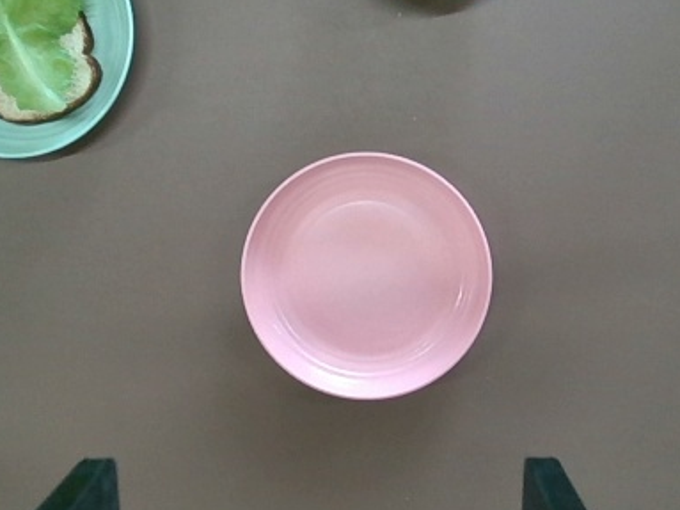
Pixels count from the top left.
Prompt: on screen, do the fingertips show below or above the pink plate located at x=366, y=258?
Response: Below

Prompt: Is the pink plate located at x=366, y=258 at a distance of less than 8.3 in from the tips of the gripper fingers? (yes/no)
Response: No

